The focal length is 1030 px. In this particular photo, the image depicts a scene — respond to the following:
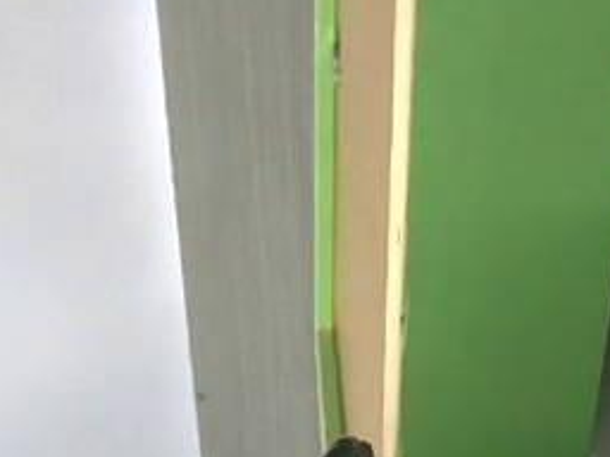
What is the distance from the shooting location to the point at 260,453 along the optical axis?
0.613 meters

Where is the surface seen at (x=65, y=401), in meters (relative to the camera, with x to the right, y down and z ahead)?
(-0.149, 0.112, 0.687)

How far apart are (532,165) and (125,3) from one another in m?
0.568

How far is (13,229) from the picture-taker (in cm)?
64.1

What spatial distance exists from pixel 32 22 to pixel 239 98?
144mm

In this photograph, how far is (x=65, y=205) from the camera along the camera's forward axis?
64.9 centimetres

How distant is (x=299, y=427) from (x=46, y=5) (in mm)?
268

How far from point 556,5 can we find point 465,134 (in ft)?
0.041

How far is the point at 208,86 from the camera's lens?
565mm

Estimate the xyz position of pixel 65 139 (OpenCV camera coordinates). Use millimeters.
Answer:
(-133, -48, 638)

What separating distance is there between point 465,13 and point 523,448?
0.042 metres

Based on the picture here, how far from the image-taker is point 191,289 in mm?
656

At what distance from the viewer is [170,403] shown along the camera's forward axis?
2.358 ft

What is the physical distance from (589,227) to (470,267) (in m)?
0.011

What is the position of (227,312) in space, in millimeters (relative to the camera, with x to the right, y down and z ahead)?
(-42, 50, 612)

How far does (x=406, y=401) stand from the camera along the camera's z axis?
95mm

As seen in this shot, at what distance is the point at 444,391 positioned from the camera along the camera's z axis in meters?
0.095

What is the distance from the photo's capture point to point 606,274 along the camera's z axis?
9.0 cm
